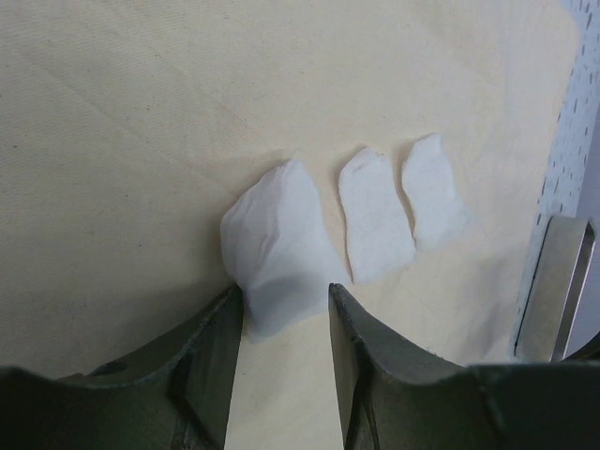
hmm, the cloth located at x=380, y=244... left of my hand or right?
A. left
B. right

B

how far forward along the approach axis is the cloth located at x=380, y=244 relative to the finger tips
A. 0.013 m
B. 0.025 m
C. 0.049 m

C

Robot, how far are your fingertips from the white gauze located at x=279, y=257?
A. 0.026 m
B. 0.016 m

B

